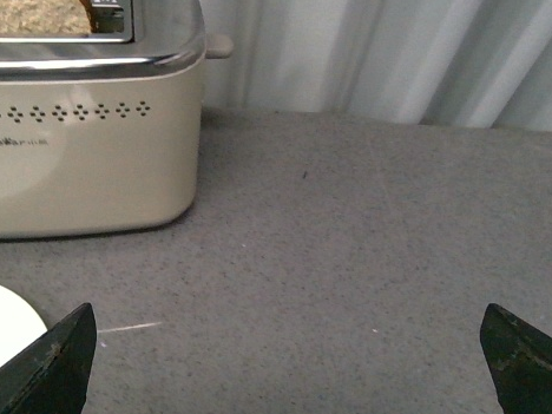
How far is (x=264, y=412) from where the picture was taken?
0.338 m

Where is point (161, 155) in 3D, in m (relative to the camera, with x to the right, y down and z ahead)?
(-0.087, -0.039, 0.349)

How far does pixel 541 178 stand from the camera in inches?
22.87

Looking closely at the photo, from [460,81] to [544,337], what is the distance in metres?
0.578

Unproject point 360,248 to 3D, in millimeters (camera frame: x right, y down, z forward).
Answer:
(80, 40, 456)

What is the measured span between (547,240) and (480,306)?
13.6cm

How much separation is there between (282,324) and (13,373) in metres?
0.326

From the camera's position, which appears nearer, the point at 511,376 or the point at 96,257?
the point at 511,376

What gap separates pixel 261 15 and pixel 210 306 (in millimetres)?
332

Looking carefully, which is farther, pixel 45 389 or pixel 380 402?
pixel 380 402

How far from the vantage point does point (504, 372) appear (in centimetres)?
9.5

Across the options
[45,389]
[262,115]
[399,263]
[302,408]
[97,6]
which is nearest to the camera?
[45,389]

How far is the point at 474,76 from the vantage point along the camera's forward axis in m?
0.600

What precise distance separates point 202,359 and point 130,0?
27.0 cm

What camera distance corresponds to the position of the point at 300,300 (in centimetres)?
40.6

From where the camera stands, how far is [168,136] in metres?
0.339

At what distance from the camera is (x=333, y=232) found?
463 millimetres

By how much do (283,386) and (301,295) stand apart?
0.082 metres

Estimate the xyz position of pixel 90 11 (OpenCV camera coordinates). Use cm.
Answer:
(-12.5, -13.2, 30.6)

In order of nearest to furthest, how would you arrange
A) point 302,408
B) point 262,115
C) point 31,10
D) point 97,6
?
point 31,10 < point 97,6 < point 302,408 < point 262,115

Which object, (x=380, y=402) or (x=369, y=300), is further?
(x=369, y=300)

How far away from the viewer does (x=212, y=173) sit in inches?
19.25

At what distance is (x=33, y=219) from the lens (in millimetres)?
364
